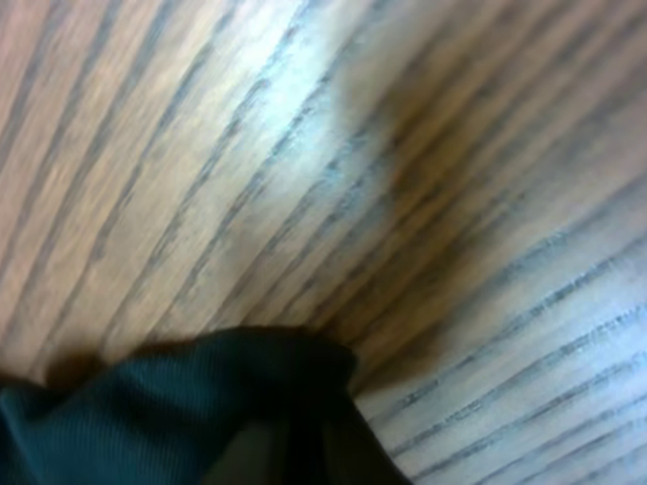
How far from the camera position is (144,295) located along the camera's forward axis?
98 millimetres

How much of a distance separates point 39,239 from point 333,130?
0.242 feet

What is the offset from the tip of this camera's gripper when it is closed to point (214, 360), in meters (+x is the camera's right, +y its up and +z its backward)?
(-0.020, 0.008, -0.002)

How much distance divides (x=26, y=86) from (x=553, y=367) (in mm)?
119

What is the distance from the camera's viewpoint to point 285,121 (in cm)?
7.9

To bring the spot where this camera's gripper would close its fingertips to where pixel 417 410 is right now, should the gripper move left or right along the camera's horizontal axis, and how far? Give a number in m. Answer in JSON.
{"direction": "right", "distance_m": 0.024}

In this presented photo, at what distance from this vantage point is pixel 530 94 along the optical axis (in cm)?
7.1

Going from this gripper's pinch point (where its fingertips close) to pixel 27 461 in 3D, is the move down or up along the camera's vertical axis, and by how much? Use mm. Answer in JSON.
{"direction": "down", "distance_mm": 26}

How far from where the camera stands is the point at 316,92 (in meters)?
0.08

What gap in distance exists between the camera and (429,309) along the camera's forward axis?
0.09 meters

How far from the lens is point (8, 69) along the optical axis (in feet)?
0.28

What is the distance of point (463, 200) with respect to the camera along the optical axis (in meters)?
0.08

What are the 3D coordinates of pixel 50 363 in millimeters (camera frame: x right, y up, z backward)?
(-72, -32, -111)

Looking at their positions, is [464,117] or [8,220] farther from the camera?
[8,220]

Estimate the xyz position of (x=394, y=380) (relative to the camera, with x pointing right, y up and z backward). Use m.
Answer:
(0.015, -0.029, -0.093)

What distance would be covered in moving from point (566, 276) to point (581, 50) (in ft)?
0.12

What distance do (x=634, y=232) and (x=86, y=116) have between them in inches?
4.08

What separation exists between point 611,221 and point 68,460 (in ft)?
0.44

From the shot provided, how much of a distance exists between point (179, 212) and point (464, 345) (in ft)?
0.21

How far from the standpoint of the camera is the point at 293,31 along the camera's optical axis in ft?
0.24

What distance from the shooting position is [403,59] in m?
0.07

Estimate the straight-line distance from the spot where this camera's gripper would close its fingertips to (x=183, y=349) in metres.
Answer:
0.03

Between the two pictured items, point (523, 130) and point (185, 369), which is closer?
point (523, 130)

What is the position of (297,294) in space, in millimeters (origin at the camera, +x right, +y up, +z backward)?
(-6, -11, -91)
